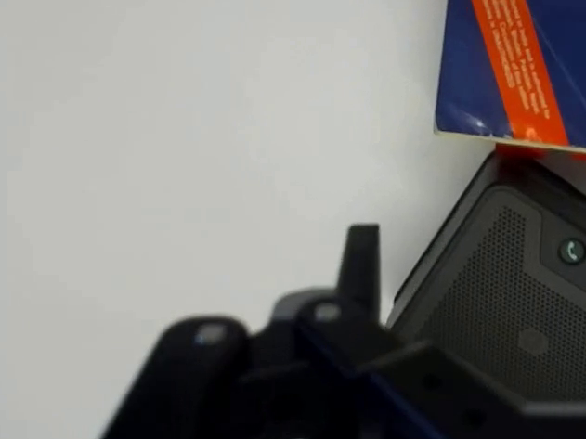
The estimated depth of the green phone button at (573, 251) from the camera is 30.6 cm.
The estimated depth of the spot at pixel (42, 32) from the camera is 42.3 cm.
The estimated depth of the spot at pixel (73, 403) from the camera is 50.0 cm.
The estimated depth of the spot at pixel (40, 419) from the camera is 51.2 cm.
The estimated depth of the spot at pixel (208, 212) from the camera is 42.5 cm.
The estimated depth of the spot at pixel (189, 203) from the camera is 42.7 cm.
